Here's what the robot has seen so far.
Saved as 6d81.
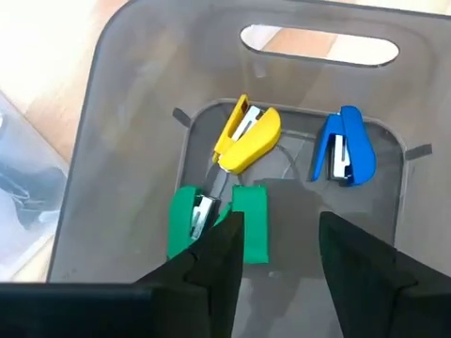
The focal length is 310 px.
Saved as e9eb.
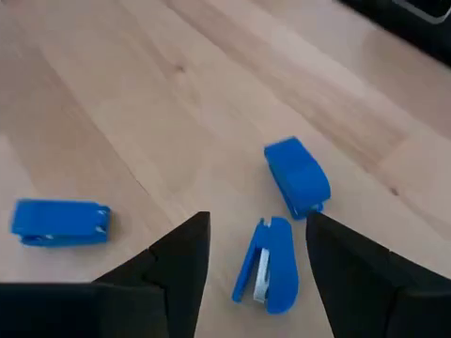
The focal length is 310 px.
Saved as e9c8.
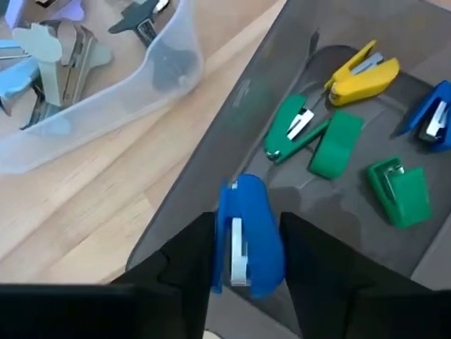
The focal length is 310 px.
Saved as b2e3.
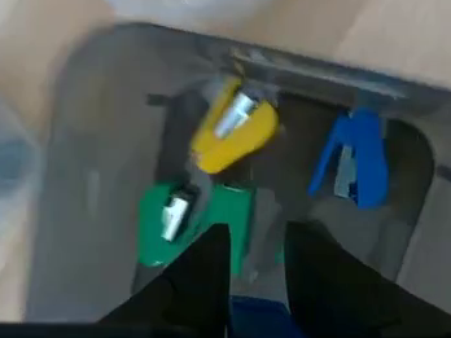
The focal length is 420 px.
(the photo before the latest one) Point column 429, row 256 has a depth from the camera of 7 in.
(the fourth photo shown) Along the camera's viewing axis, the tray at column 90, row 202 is 8 in out.
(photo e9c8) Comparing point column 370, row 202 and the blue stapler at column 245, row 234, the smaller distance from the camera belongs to the blue stapler at column 245, row 234.
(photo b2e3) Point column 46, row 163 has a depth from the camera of 8 in.
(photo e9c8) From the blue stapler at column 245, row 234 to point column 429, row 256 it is 6 in.
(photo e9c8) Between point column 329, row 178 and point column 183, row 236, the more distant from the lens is point column 329, row 178.
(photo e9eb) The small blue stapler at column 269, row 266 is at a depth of 5 in.
